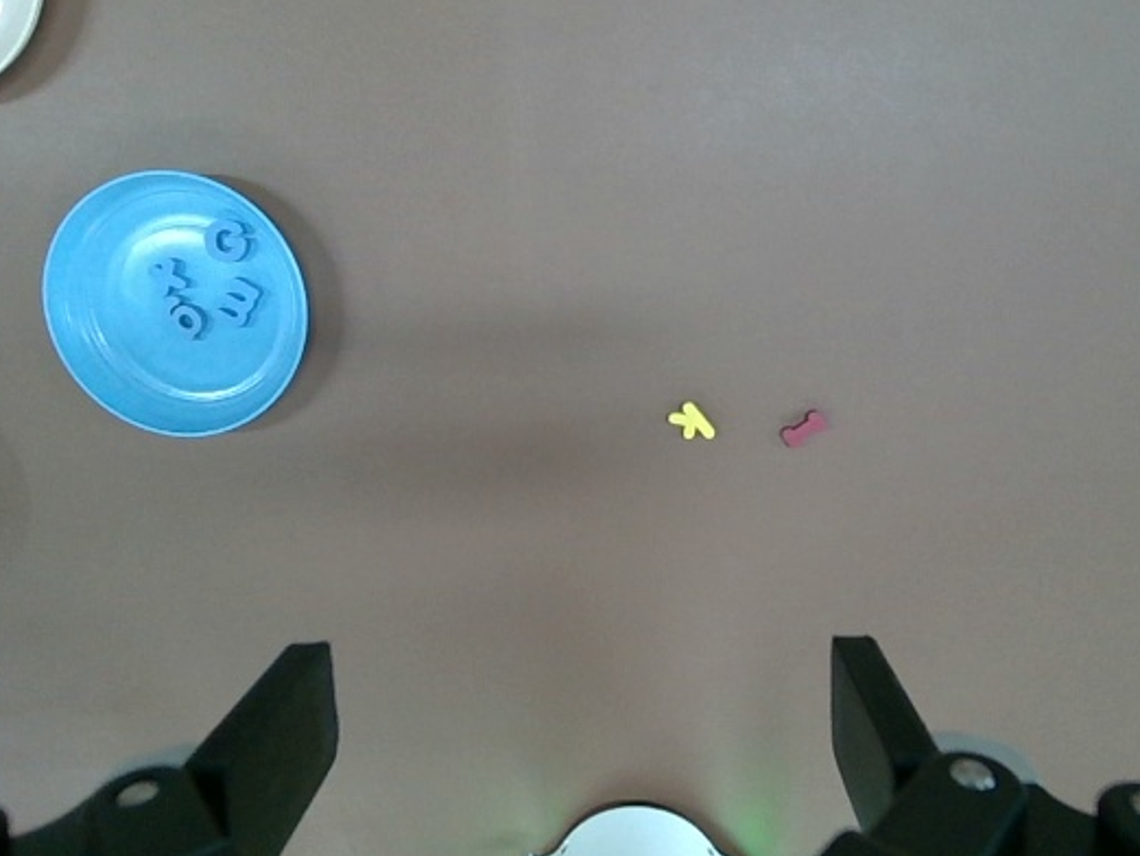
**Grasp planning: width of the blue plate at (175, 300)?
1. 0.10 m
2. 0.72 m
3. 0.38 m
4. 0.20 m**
4. 0.20 m

